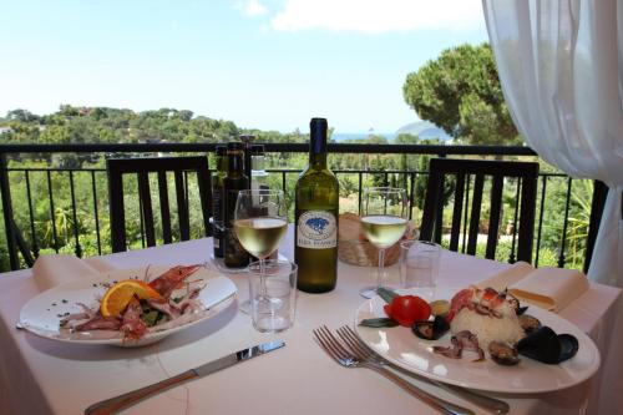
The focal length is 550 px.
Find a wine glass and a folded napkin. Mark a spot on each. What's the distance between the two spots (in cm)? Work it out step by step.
Wine glass: at (261, 226), depth ≈ 77.1 cm
Folded napkin: at (540, 284), depth ≈ 83.9 cm
Offset in the image plane ≈ 43.2 cm
Depth offset = 83.9 − 77.1 = 6.8 cm
Straight-line distance = √(offset in the image plane² + depth offset²) = √(43.2² + 6.8²) = 43.7 cm
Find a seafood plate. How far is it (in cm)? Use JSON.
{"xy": [492, 350], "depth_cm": 60.7}
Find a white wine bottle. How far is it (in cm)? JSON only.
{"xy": [317, 218], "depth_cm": 77.7}
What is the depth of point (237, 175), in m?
0.919
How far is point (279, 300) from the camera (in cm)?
76.6
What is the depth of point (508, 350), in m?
0.602
